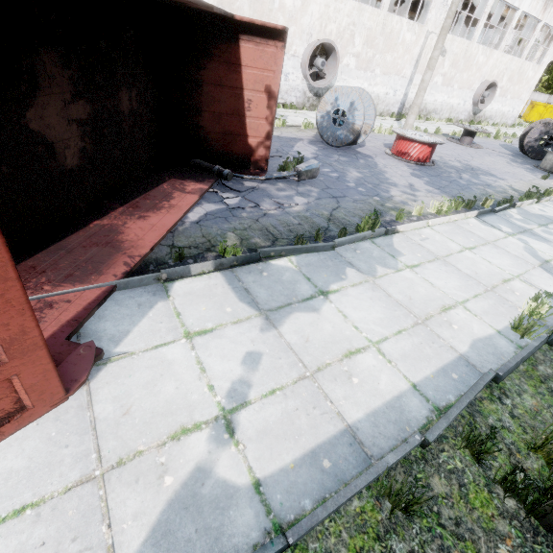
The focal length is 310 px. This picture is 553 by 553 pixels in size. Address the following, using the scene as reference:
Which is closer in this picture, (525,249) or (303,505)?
(303,505)

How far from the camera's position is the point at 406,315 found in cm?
442

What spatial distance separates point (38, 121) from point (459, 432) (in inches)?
231

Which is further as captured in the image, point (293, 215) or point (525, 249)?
point (525, 249)

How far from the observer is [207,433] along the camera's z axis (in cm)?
272

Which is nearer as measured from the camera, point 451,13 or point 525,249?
point 525,249

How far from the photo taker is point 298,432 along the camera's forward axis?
9.35 feet

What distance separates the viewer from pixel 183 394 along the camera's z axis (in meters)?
2.96

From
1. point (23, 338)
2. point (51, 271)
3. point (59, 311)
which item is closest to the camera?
point (23, 338)

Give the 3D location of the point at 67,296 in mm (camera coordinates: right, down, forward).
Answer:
(-2365, 216, 3500)

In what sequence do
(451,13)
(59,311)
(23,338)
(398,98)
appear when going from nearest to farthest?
1. (23,338)
2. (59,311)
3. (451,13)
4. (398,98)

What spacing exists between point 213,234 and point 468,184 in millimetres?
9837

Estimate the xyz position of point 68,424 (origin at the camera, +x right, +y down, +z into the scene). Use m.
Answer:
(-1.71, 1.22, 2.59)

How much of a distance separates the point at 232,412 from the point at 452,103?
3003 centimetres

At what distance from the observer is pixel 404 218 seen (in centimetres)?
727

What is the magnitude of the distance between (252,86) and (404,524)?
761cm

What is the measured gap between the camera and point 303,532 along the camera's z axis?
2.18 meters

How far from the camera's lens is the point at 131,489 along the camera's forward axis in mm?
2322

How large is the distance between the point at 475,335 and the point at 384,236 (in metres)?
2.65

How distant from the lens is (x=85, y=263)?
13.1 feet

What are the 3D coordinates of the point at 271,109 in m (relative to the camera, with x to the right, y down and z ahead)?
(-0.12, -3.93, 7.09)

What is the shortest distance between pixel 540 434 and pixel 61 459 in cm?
435

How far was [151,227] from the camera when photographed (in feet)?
16.1
